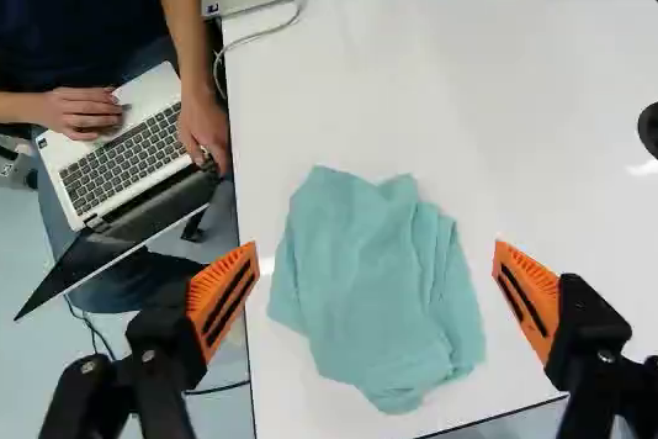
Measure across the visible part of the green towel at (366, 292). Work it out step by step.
True size ≈ 16.9 cm
Endpoints: (309, 343), (449, 218)
Size in the image = sqrt((449 - 309)^2 + (343 - 218)^2) = 188 px
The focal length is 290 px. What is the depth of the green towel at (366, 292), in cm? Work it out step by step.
Distance = focal length * true size / size in the image = 290 * 16.9 / 188 = 26.1 cm
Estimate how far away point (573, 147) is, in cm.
31.8
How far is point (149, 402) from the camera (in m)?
0.089
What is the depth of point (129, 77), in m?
0.607
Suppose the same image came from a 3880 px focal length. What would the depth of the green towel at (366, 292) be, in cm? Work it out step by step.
Distance = focal length * true size / size in the image = 3880 * 16.9 / 188 = 348.8 cm
